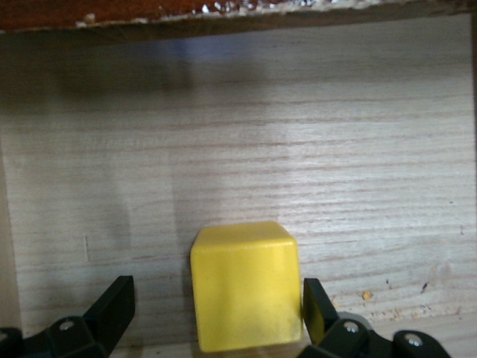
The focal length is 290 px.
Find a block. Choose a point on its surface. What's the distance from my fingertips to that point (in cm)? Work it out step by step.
Where the fingertips would meet: at (221, 285), depth ≈ 16.4 cm
Block: at (246, 266), depth ≈ 13.0 cm
Ahead = object depth - fingertip depth = 13.0 - 16.4 = -3.4 cm
Right of the fingertips ≈ 1.3 cm
Down from the fingertips ≈ -2.1 cm
Distance = √(ahead² + right² + down²) = √((-3.4)² + 1.3² + (-2.1)²) = 4.2 cm
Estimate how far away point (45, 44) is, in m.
0.098
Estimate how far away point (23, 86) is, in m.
0.168
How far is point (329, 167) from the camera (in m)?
0.181
